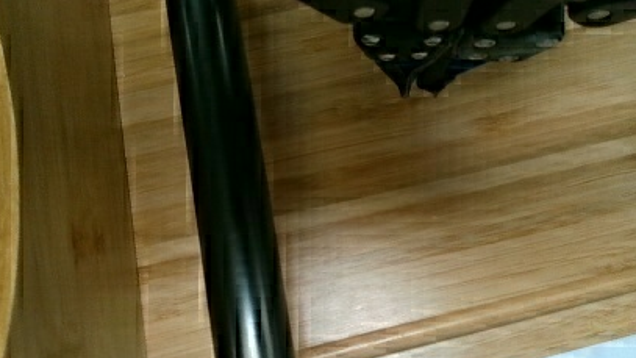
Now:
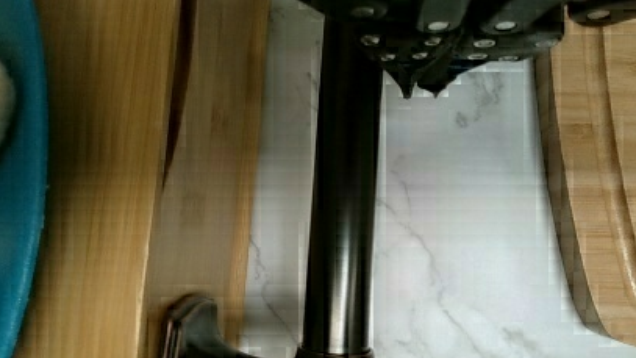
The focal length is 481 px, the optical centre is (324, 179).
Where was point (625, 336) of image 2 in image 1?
out of view
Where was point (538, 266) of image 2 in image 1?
out of view
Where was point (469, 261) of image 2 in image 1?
out of view
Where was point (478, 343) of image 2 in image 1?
out of view
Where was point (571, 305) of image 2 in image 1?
out of view
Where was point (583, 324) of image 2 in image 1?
out of view
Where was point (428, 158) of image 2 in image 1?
out of view
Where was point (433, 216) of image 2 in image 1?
out of view
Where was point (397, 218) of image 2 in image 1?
out of view
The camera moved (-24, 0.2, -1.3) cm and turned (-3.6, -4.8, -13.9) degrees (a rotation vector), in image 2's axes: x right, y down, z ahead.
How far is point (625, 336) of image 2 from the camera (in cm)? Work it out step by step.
Same point in image 1: out of view, so can't triangulate
Depth by eye ≈ 20.9 cm
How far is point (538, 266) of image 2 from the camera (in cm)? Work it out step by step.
Same point in image 1: out of view, so can't triangulate
Depth by eye ≈ 23.1 cm
